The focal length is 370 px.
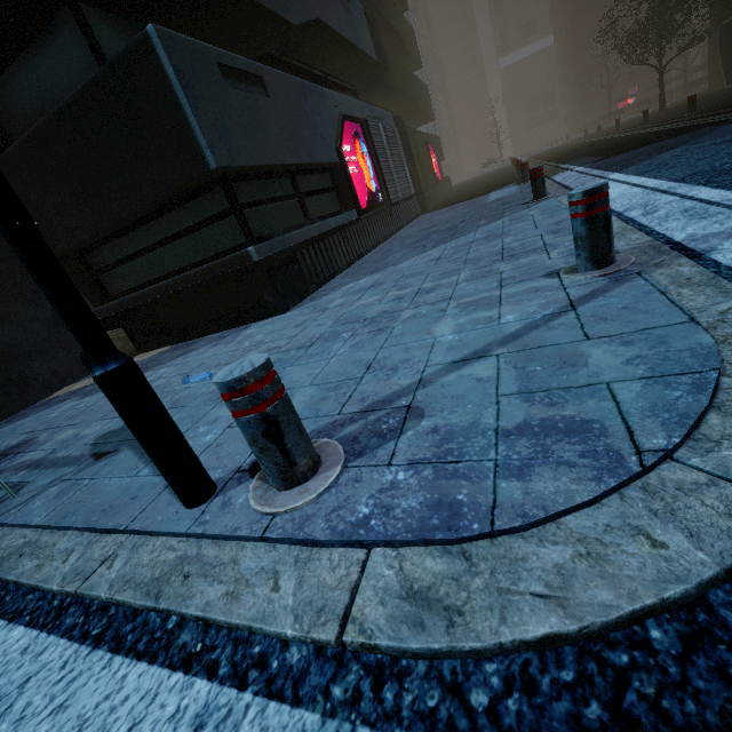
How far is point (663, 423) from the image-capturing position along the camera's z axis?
3.88ft

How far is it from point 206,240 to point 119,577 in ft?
17.6

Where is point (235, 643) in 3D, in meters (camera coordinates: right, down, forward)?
(-0.39, 0.83, 1.10)

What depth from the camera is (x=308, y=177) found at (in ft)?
24.2

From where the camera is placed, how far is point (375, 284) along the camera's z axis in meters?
4.92

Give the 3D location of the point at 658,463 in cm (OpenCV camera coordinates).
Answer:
(87, 29, 108)

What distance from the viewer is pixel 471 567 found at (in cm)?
100

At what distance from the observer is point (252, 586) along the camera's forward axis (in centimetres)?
121

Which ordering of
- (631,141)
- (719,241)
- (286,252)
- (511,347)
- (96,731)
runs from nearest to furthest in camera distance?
(96,731)
(511,347)
(719,241)
(286,252)
(631,141)

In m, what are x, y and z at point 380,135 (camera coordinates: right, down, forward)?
(0.42, -6.84, 10.87)

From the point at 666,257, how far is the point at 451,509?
8.00 ft

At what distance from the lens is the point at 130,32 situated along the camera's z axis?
17.7ft

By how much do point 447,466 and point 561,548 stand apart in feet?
1.49

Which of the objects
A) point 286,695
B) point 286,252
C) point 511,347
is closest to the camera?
point 286,695

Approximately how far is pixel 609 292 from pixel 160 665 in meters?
2.72

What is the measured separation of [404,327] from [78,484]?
248 cm

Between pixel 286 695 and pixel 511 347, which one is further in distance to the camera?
pixel 511 347

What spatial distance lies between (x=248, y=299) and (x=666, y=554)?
5.30 meters

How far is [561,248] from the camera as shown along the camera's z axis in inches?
133

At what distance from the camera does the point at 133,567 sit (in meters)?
1.50

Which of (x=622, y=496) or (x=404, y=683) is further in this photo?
(x=622, y=496)

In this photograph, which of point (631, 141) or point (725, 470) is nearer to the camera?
point (725, 470)

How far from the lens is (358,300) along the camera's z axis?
440 cm
